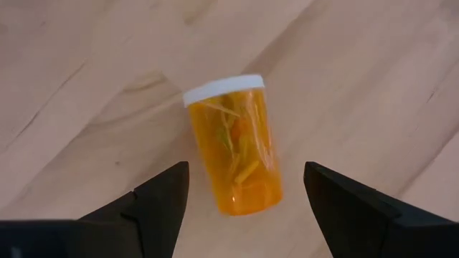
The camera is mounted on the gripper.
Input: Depth of the small orange medicine bottle from the viewer (centimeters)? No need to be exact.
Output: 12
